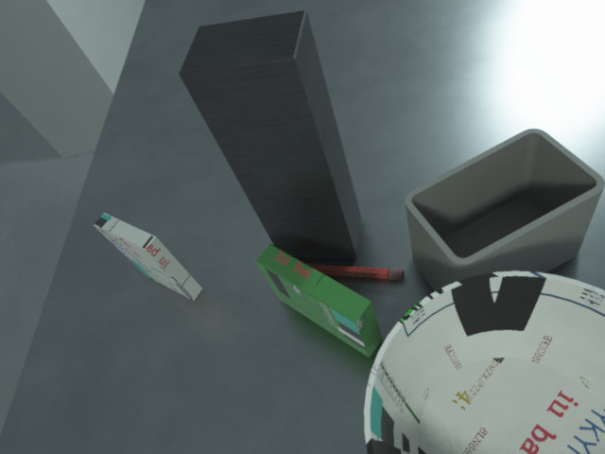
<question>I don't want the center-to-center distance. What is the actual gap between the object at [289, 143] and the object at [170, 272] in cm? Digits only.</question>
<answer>6.1</answer>
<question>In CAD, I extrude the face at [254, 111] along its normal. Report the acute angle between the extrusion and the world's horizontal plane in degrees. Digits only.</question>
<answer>0</answer>
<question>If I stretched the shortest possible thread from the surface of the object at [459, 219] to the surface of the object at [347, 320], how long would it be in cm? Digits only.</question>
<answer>4.4</answer>
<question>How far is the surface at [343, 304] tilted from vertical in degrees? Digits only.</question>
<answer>90</answer>
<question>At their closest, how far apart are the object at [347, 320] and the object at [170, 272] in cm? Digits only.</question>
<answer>6.0</answer>
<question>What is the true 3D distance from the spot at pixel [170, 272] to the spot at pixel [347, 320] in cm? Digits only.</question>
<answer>12.7</answer>
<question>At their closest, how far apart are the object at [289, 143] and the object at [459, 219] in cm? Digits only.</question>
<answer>3.7</answer>
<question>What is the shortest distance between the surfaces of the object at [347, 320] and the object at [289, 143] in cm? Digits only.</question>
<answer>2.0</answer>
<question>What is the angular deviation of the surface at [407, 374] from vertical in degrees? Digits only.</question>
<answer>15</answer>
